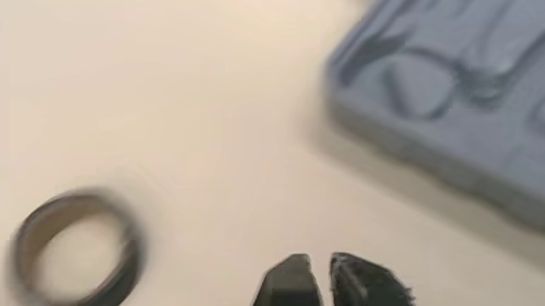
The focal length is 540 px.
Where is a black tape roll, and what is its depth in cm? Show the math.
Location: (67, 210)
Edge pixels: (13, 253), (143, 253)
Size in the image = 143 - 13 = 130 px
Physical size ≈ 4.3 cm
Depth = focal length · physical size / size in the image = 540 · 4.3 / 130 = 17.9 cm
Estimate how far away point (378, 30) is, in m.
0.20
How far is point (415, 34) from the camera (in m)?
0.21
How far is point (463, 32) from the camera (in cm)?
20.6
